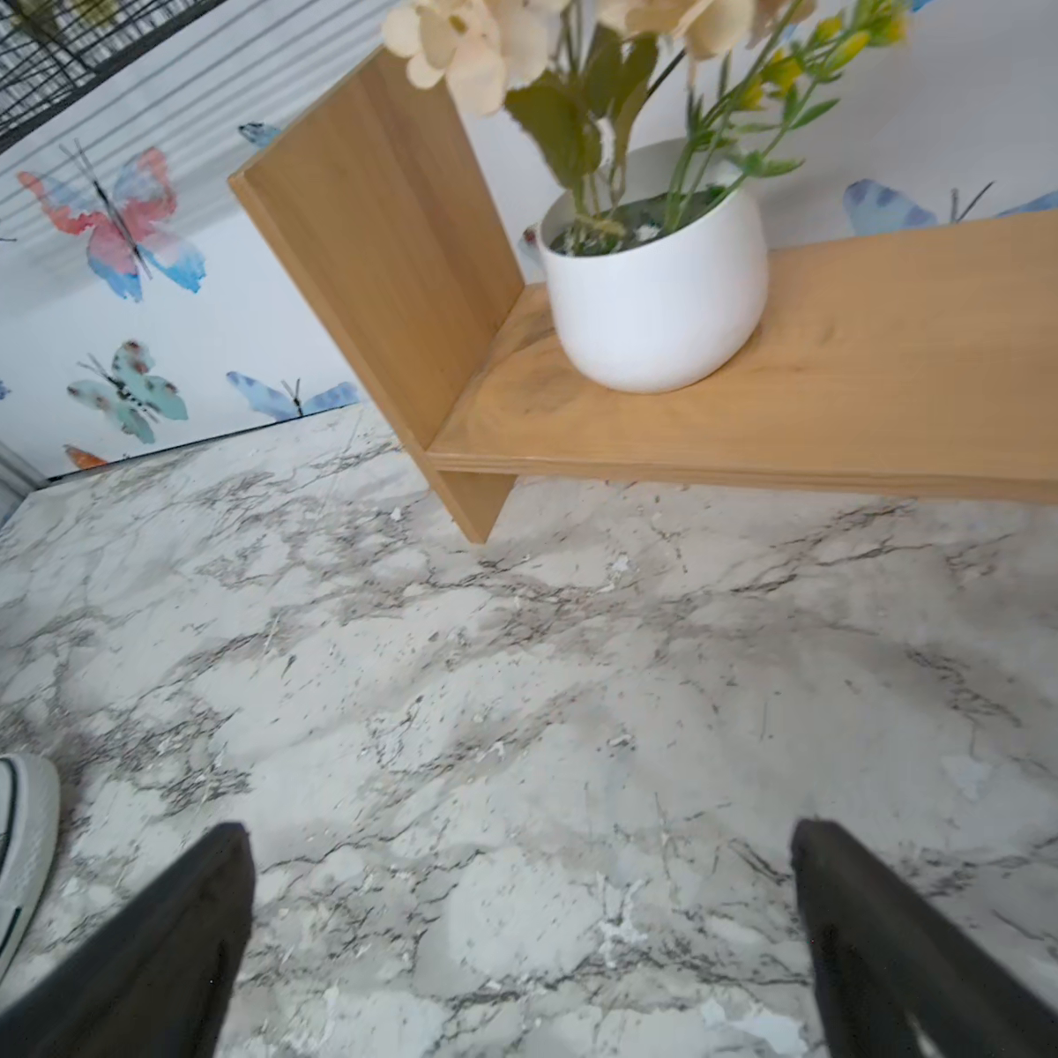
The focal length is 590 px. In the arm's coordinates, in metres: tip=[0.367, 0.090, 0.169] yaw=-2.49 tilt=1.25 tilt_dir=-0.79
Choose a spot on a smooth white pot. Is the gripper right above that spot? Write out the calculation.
Smooth white pot: pixel (656, 293)
Going straight down, the gripper lands at: (686, 1011)
Gap right in the image ≈ 0.051 m, after correcting for the viewing angle (in raw pixels, the point is left of the landing spot)
Gap up in the image ≈ 0.197 m
Image right, in the arm's axes = (cos(yaw), sin(yaw)) = (cos(-2.49), sin(-2.49)) = (-0.795, -0.606)
Image up, in the arm's axes = (-sin(yaw), cos(yaw)) = (0.606, -0.795)
Move = gap right × image right + gap up × image up = 0.051 × (-0.795, -0.606) + 0.197 × (0.606, -0.795) = (0.079, -0.188) m
Target = tip + move = (0.367, 0.090) + (0.079, -0.188) = (0.446, -0.098) m
Length of the move = √(0.079² + (-0.188)²) = 0.204 m
Lined up (within 0.02 m)? 0.204 ≥ 0.02, so no
